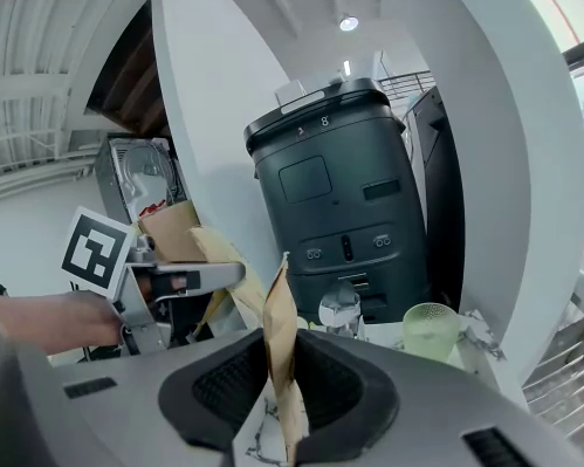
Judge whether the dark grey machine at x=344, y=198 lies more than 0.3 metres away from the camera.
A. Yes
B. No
A
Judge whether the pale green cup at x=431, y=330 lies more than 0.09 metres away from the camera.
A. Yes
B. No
A
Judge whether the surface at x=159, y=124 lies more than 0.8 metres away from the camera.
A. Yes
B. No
A
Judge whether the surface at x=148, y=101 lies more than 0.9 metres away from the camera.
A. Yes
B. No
A
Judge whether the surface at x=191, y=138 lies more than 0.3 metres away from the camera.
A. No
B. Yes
B
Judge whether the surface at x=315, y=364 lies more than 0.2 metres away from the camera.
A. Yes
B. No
B
